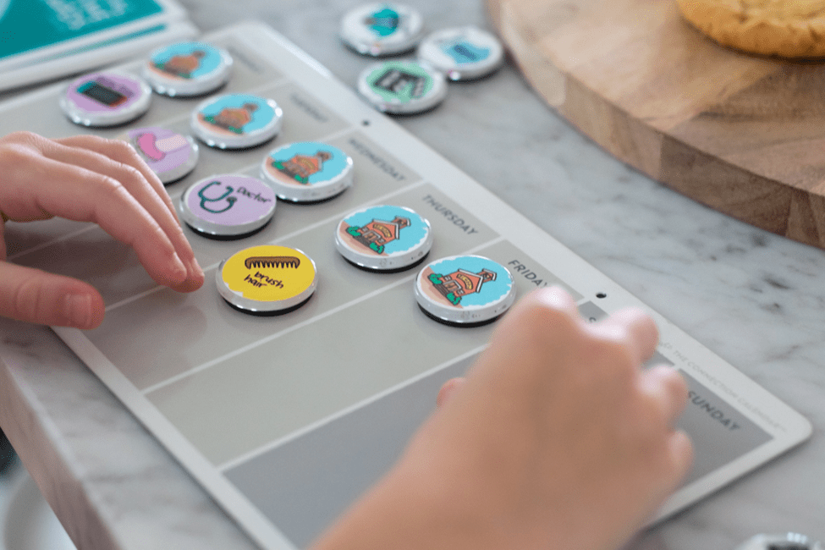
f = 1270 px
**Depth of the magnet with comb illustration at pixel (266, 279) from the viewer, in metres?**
0.394

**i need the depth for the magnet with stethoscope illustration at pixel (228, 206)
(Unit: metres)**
0.420

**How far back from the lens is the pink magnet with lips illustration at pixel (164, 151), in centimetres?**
44.2

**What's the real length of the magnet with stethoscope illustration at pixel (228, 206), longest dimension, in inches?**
1.3

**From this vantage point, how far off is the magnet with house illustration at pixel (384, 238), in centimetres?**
40.7

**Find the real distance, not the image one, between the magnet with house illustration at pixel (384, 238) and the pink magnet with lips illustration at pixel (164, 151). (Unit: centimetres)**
9.0

